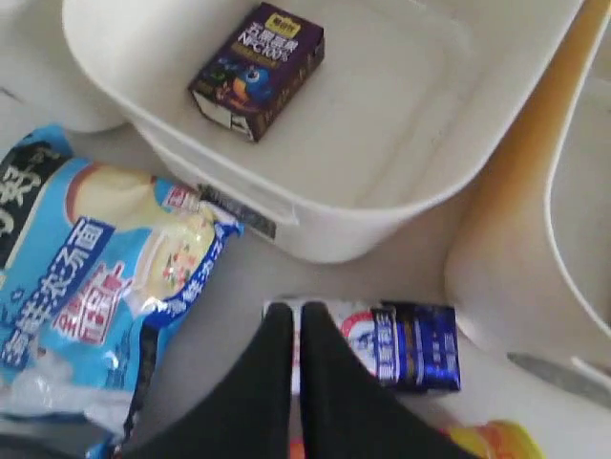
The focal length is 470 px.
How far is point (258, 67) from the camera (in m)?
0.305
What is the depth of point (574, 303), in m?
0.158
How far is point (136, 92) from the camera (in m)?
0.269
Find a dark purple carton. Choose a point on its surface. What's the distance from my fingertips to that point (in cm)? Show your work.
Where the fingertips would meet: pixel (302, 334), depth ≈ 12.0 cm
Dark purple carton: pixel (259, 70), depth ≈ 30.4 cm
Ahead = object depth − fingertip depth = 30.4 − 12.0 = 18.4 cm
Right of the fingertips ≈ -2.9 cm
Down from the fingertips ≈ -12.1 cm
Straight-line distance = √(ahead² + right² + down²) = √(18.4² + (-2.9)² + (-12.1)²) = 22.2 cm
